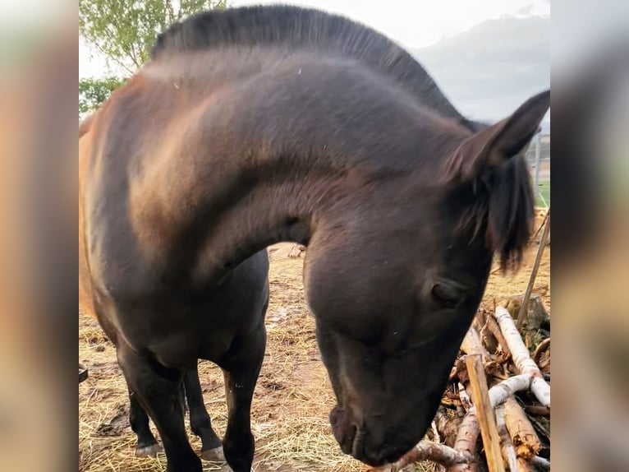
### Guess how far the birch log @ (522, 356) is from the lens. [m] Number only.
2.57

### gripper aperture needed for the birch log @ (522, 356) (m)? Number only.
0.07

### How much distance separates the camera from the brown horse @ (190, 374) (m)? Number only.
2.65

